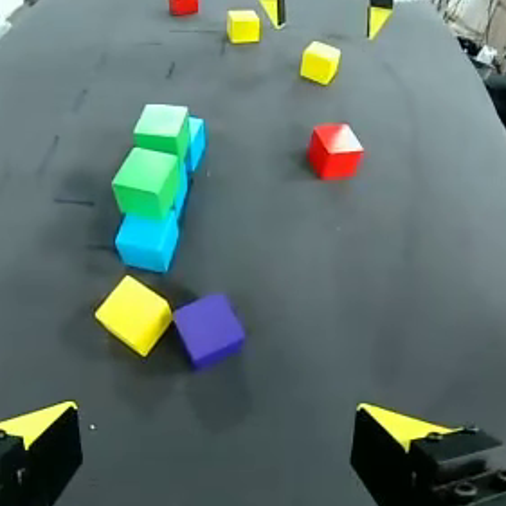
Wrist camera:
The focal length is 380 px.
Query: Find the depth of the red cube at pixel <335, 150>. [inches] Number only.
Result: 10.0
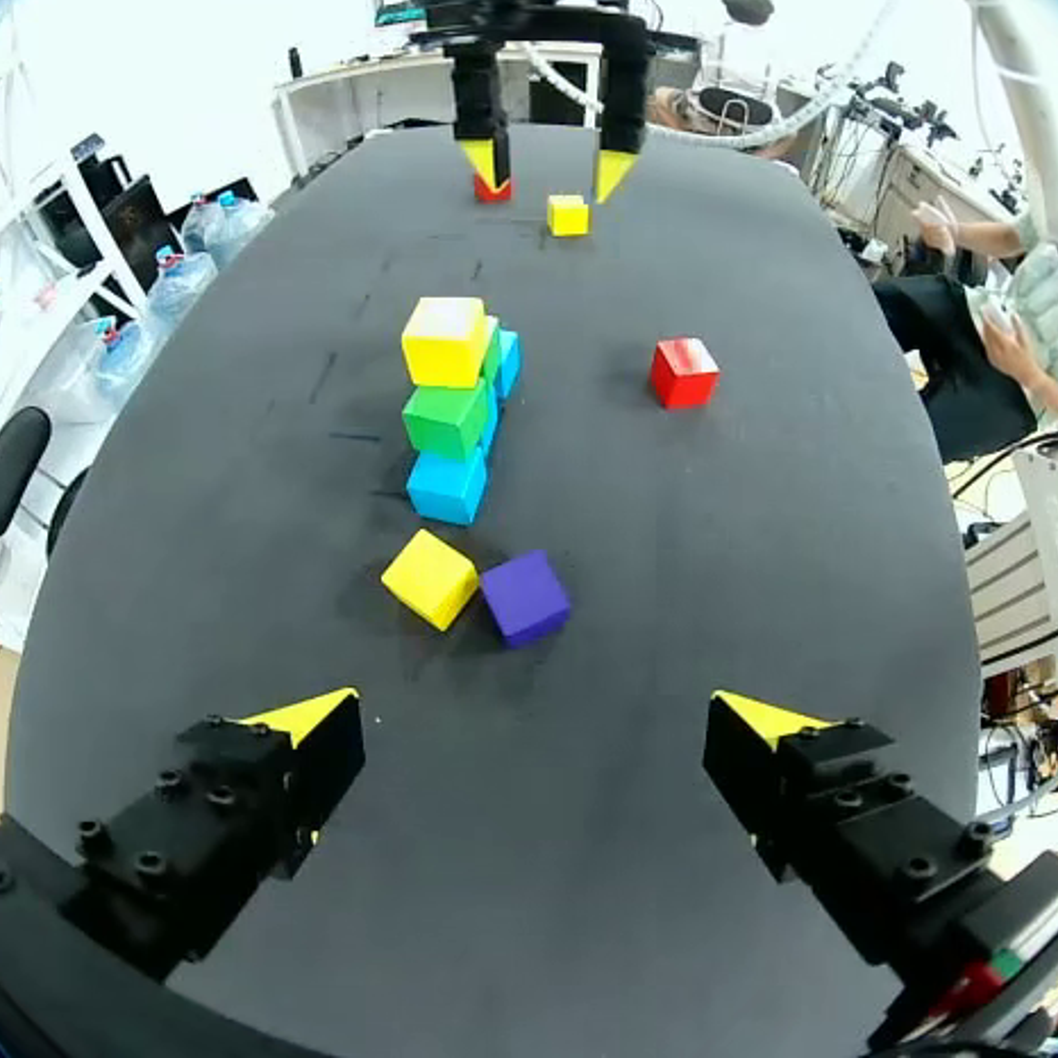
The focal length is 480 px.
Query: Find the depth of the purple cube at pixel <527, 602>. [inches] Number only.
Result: 7.8
